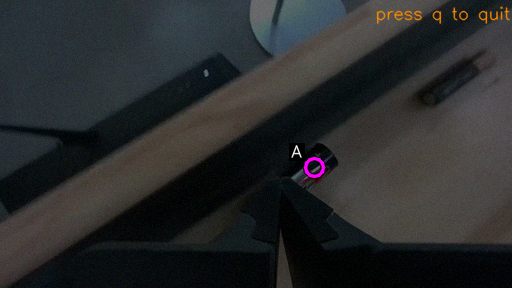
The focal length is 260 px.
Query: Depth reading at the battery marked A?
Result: Around 10 centimeters
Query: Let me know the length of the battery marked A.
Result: Around 2 centimeters
